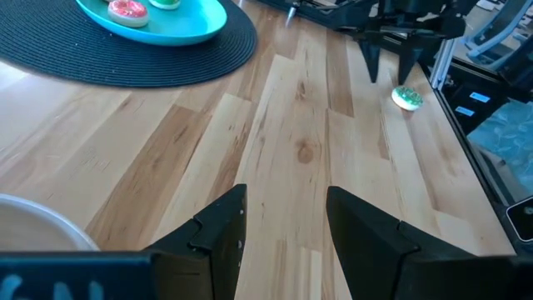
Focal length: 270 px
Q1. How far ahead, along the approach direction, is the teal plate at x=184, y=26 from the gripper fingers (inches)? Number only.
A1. 13.7

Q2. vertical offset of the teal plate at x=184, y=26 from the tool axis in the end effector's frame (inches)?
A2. 3.8 up

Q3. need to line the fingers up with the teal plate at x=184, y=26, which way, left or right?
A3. left

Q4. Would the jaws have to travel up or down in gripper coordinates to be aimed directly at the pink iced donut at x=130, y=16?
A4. up

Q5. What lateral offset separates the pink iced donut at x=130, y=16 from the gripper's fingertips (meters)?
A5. 0.190 to the left

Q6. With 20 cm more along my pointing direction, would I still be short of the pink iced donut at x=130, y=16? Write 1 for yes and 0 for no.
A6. 1

